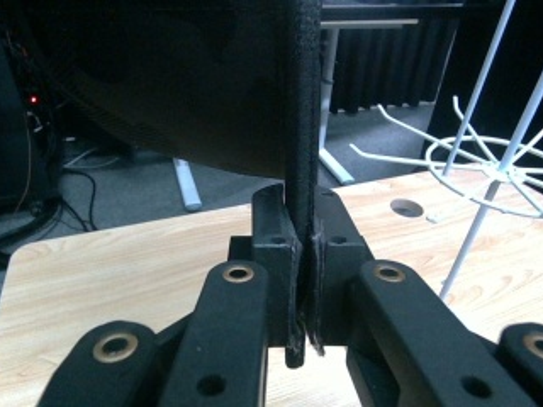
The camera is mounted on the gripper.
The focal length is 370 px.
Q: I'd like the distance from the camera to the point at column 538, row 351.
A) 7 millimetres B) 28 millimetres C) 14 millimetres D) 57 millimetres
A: D
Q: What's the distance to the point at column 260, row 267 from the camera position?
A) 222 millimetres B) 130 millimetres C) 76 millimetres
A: C
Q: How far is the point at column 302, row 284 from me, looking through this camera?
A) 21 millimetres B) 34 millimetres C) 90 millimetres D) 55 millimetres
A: C
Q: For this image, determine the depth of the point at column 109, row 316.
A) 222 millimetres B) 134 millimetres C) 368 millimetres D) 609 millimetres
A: C
